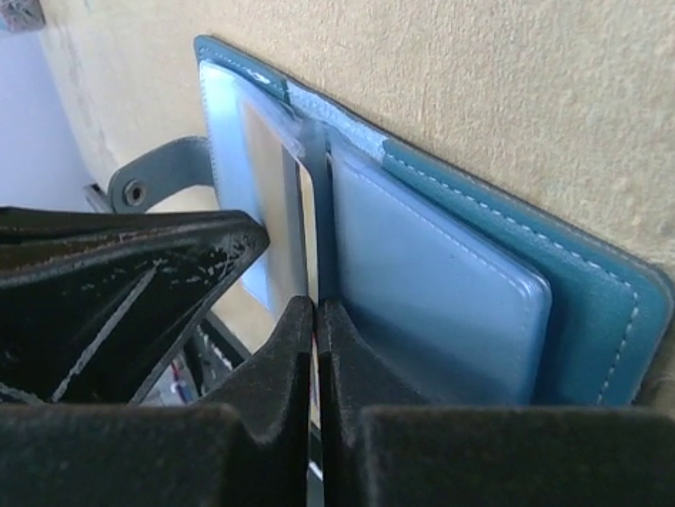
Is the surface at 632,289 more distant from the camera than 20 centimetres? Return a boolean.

False

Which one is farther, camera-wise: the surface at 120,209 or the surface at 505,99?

The surface at 120,209.

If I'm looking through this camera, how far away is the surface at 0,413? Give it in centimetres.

3.4 centimetres.

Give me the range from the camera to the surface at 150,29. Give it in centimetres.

23.2 centimetres.

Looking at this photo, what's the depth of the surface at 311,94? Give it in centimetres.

13.5 centimetres.

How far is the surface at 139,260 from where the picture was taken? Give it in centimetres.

16.2 centimetres.

